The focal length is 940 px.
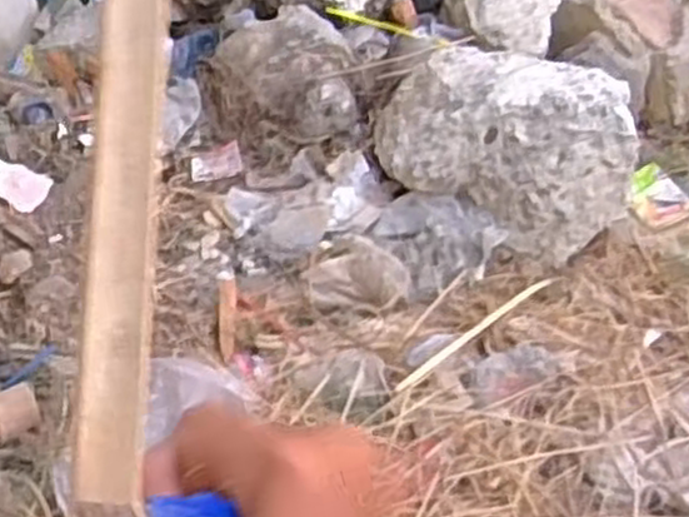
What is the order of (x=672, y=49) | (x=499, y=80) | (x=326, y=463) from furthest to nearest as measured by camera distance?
(x=672, y=49)
(x=499, y=80)
(x=326, y=463)

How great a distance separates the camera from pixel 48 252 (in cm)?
124.8

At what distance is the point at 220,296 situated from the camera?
1.192 m

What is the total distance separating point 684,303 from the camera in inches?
47.31

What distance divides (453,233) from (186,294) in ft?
1.143

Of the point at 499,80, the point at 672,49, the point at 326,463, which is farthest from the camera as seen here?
the point at 672,49

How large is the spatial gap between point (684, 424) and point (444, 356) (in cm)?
26.7

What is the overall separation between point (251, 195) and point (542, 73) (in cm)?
42.6

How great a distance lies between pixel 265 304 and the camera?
1181 mm

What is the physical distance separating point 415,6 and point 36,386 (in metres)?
0.899

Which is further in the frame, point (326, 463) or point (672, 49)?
point (672, 49)

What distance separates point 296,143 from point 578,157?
413 mm

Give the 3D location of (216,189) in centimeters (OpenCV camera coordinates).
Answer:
(-18.1, -10.1, 132.9)

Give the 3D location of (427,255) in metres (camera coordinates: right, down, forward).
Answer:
(0.104, -0.007, 1.194)

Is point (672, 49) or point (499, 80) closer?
point (499, 80)

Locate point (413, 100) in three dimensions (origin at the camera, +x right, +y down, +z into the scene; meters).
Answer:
(0.097, -0.225, 1.309)

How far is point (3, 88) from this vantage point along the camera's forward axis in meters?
1.461

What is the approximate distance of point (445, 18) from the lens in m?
1.543

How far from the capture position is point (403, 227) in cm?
123.8

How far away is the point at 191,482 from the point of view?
0.319 metres

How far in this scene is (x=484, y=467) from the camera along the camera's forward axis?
0.991 m

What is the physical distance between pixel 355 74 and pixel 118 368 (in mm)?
1155
